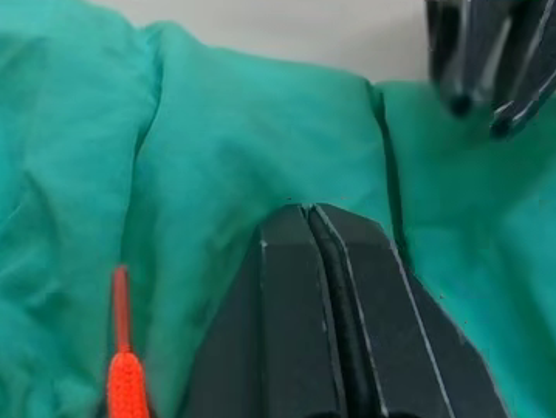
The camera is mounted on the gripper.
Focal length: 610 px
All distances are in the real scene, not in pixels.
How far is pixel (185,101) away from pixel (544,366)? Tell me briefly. Between pixel (185,101) and pixel (544,366), the distance is 7.5 cm.
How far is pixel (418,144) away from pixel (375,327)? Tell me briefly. Between pixel (418,144) and pixel (375,327), the distance is 6.5 cm.
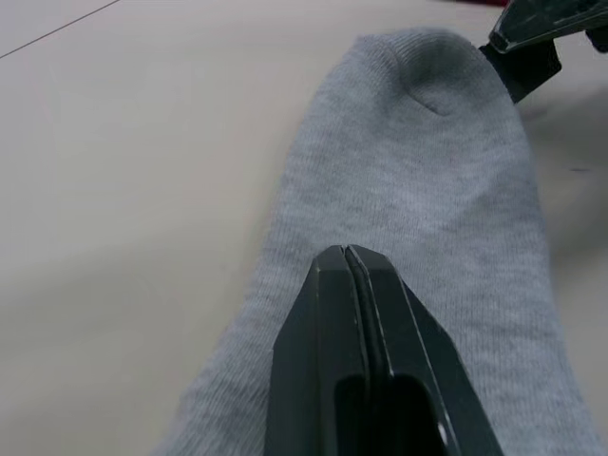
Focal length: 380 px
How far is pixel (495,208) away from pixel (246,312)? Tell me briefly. Between pixel (495,208) and pixel (246,312), the distance is 7.9 cm.
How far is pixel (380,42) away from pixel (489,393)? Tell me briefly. Between pixel (380,42) and pixel (489,393), the distance is 11.5 cm.
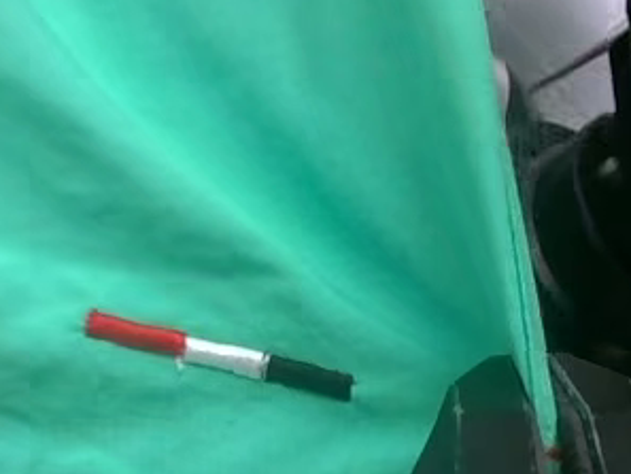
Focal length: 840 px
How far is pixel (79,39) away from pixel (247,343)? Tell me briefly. Between pixel (79,39) and pixel (247,343), the distance is 5.0 cm.
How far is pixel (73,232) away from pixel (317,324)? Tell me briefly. Between pixel (73,232) and pixel (317,324), the distance is 3.2 cm.
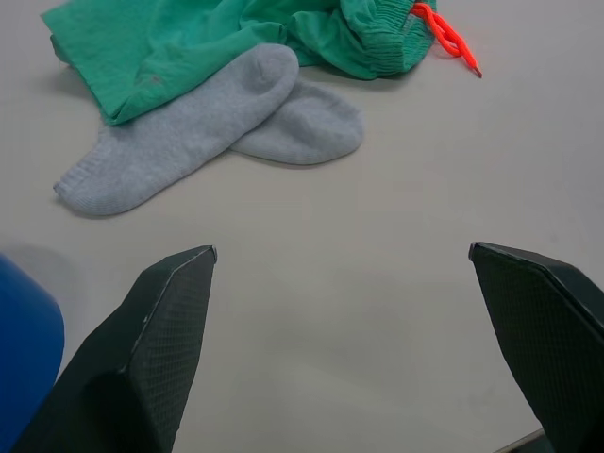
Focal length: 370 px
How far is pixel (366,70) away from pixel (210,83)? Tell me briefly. Between pixel (366,70) and pixel (210,83), the distance is 11.6 cm.
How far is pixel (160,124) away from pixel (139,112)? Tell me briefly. Between pixel (160,124) and pixel (139,112), the distance is 1.7 cm.
